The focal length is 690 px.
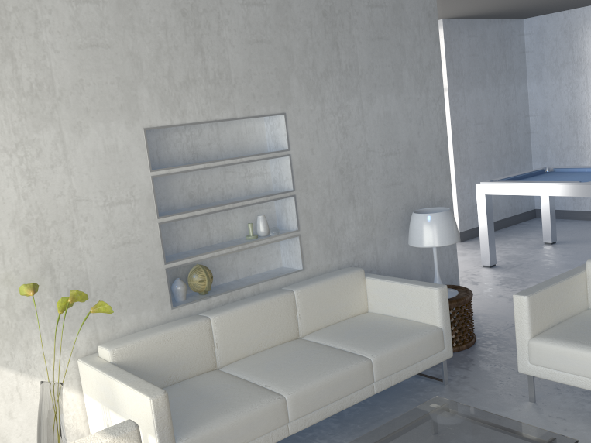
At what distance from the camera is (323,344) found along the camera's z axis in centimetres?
389

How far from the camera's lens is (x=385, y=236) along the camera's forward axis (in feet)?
15.6

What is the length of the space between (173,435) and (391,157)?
2.59m

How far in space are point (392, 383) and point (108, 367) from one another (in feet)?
4.83

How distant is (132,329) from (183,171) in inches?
34.8

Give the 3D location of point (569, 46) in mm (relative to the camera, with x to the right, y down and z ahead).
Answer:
(3234, -2071, 7967)

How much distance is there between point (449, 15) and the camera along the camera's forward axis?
723 cm

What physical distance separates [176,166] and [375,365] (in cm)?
150

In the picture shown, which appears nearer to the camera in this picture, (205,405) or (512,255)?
(205,405)

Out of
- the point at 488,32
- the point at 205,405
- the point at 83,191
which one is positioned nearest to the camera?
the point at 205,405

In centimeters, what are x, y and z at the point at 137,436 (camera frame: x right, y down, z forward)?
(-58, 80, 257)

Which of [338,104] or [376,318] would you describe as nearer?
[376,318]

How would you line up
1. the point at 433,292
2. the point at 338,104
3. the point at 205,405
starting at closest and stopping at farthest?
the point at 205,405
the point at 433,292
the point at 338,104

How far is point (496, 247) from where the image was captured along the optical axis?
24.1 ft

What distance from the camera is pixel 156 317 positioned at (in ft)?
12.2

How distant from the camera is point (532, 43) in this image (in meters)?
8.34

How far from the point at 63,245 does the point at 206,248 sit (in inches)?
35.5

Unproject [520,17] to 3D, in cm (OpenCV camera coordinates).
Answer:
(271, -245, 815)

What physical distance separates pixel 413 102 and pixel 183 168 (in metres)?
1.90

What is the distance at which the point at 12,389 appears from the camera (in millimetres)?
3298

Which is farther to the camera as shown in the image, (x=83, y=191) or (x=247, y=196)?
(x=247, y=196)

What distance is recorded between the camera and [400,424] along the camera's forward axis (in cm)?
317

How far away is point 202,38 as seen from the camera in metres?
3.82
